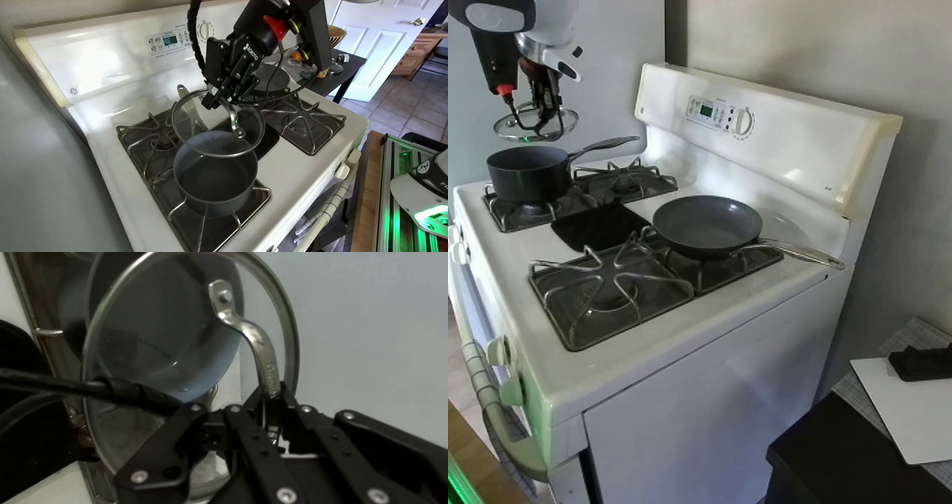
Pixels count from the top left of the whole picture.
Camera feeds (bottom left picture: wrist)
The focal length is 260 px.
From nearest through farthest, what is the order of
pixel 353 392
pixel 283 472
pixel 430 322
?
pixel 283 472
pixel 430 322
pixel 353 392

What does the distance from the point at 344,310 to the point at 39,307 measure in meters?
0.364

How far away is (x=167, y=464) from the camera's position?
0.092 metres

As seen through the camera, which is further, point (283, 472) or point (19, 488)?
point (19, 488)

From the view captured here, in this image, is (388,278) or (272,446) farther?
(388,278)

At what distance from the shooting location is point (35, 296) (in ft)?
0.806

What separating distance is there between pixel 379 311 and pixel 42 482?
456mm

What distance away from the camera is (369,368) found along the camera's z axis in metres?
0.361

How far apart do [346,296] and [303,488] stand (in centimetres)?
33.7

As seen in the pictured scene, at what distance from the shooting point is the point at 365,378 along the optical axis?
1.208 ft

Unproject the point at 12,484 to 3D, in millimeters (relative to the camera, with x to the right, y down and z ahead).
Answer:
(-214, 106, 259)

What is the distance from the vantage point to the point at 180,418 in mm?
116

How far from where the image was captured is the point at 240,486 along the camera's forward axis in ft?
0.282

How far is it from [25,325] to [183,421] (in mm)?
229

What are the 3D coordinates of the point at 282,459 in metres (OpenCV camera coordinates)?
(0.020, 0.027, 0.087)

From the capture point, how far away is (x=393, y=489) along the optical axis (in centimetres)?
7.4

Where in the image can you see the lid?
(168, 322)

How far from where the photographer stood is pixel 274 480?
76 mm
